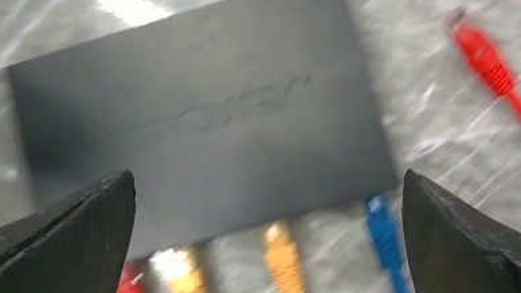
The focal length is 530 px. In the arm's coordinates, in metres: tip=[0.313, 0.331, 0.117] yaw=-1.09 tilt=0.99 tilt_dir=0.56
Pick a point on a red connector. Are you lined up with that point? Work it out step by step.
Red connector: pixel (481, 53)
Spot straight below the gripper: (293, 185)
Offset right in the picture ≈ 0.080 m
Offset up in the picture ≈ 0.056 m
Picture right, in the arm's axes = (cos(yaw), sin(yaw)) = (cos(-1.09), sin(-1.09)) = (0.462, -0.887)
Picture up, in the arm's axes = (-sin(yaw), cos(yaw)) = (0.887, 0.462)
Move = offset right · picture right + offset up · picture up = 0.080 · (0.462, -0.887) + 0.056 · (0.887, 0.462) = (0.087, -0.045) m
Target = tip + move = (0.313, 0.331) + (0.087, -0.045) = (0.400, 0.286) m
Length of the move = √(0.087² + (-0.045)²) = 0.098 m
Lined up (within 0.02 m)? 0.098 ≥ 0.02, so no
